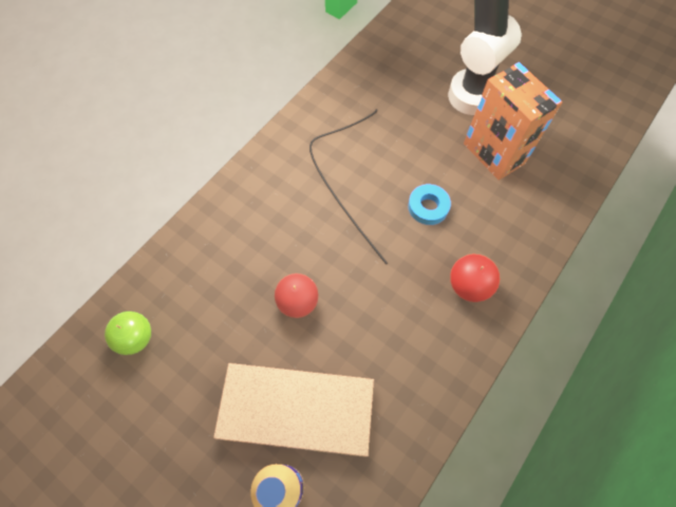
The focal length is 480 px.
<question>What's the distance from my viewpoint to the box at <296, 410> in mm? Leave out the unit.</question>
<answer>657</answer>
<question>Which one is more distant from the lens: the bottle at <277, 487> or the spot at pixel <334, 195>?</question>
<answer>spot at pixel <334, 195></answer>
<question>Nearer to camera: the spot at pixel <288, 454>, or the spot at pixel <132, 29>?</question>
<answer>spot at pixel <288, 454></answer>
